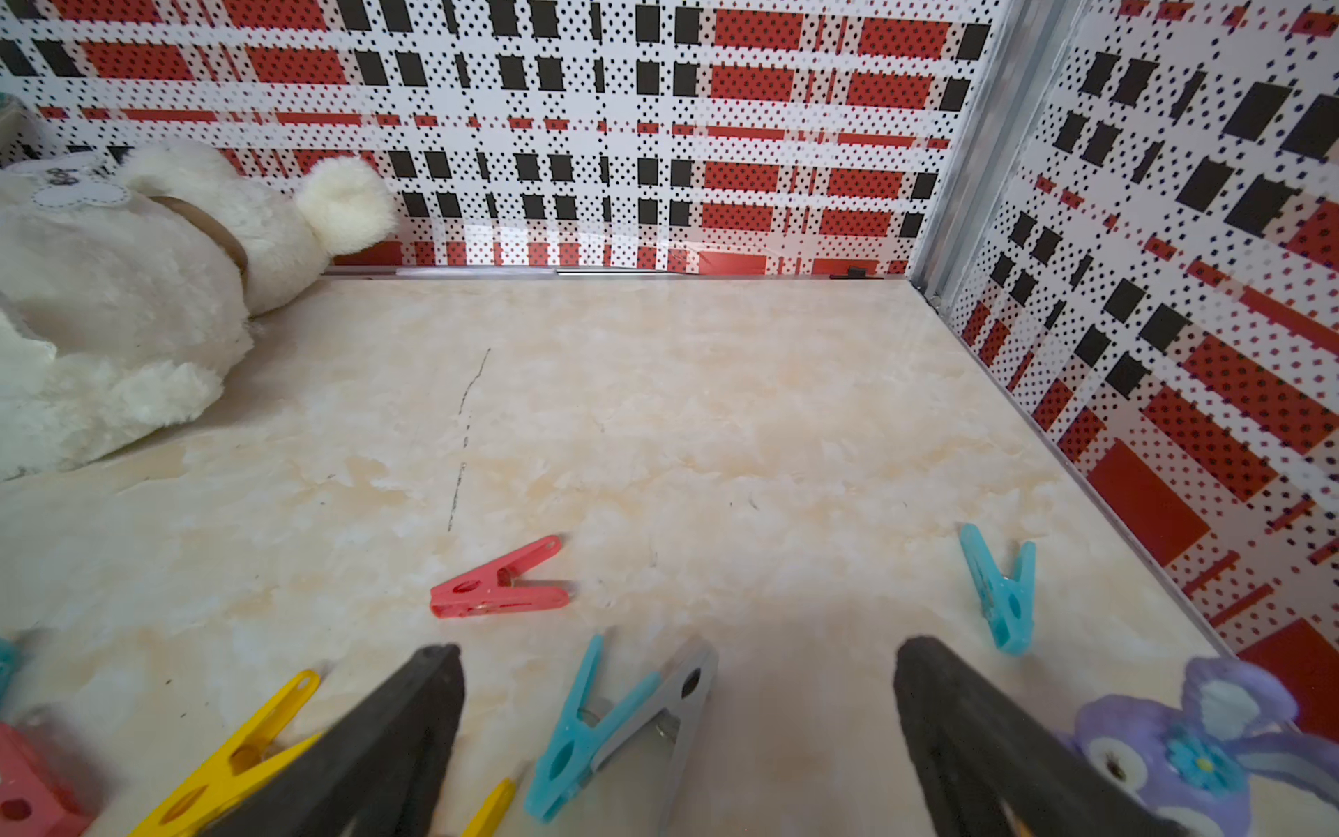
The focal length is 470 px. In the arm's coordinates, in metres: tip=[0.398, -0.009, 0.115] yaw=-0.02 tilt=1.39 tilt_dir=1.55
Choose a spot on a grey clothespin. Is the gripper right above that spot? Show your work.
Grey clothespin: at (681, 695)
Where the gripper would land: below the picture
Error right in the picture ≈ 0.000 m
Error up in the picture ≈ 0.038 m
Picture right, in the arm's axes = (cos(yaw), sin(yaw)) = (cos(-0.02), sin(-0.02)) = (1.000, -0.020)
Picture up, in the arm's axes = (-sin(yaw), cos(yaw)) = (0.020, 1.000)
Move = error right × picture right + error up × picture up = 0.000 × (1.000, -0.020) + 0.038 × (0.020, 1.000) = (0.001, 0.038) m
Goal = tip + move = (0.398, -0.009) + (0.001, 0.038) = (0.399, 0.029) m
Length of the move = √(0.001² + 0.038²) = 0.038 m
Lined up (within 0.02 m)? 0.038 ≥ 0.02, so no
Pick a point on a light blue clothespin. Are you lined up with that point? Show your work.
Light blue clothespin: at (1006, 594)
Where the gripper would land: below the picture
Error right in the picture ≈ 0.150 m
Error up in the picture ≈ 0.083 m
Picture right, in the arm's axes = (cos(yaw), sin(yaw)) = (cos(-0.02), sin(-0.02)) = (1.000, -0.020)
Picture up, in the arm's axes = (-sin(yaw), cos(yaw)) = (0.020, 1.000)
Move = error right × picture right + error up × picture up = 0.150 × (1.000, -0.020) + 0.083 × (0.020, 1.000) = (0.152, 0.080) m
Goal = tip + move = (0.398, -0.009) + (0.152, 0.080) = (0.550, 0.071) m
Length of the move = √(0.152² + 0.080²) = 0.172 m
Lined up (within 0.02 m)? 0.172 ≥ 0.02, so no
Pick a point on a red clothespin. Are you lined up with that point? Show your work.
Red clothespin: at (476, 594)
Where the gripper would land: below the picture
Error right in the picture ≈ -0.089 m
Error up in the picture ≈ 0.073 m
Picture right, in the arm's axes = (cos(yaw), sin(yaw)) = (cos(-0.02), sin(-0.02)) = (1.000, -0.020)
Picture up, in the arm's axes = (-sin(yaw), cos(yaw)) = (0.020, 1.000)
Move = error right × picture right + error up × picture up = -0.089 × (1.000, -0.020) + 0.073 × (0.020, 1.000) = (-0.088, 0.075) m
Goal = tip + move = (0.398, -0.009) + (-0.088, 0.075) = (0.310, 0.066) m
Length of the move = √((-0.088)² + 0.075²) = 0.116 m
Lined up (within 0.02 m)? 0.116 ≥ 0.02, so no
